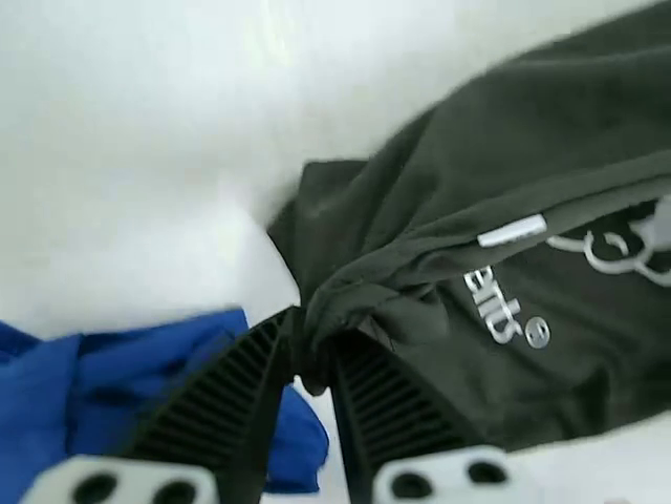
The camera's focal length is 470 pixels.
Compute the depth of the point at (654,80) in camera coordinates. I need it in centimeters.
The camera is separated from the point at (654,80) by 15.7 cm.

In this image, which is closer: the point at (389,459) or the point at (290,421)?
Of the point at (389,459) and the point at (290,421), the one in front from the camera's view is the point at (389,459).

How far from the camera would you say the point at (220,332) is (centimeters)?
The point at (220,332) is at a depth of 23.9 cm.

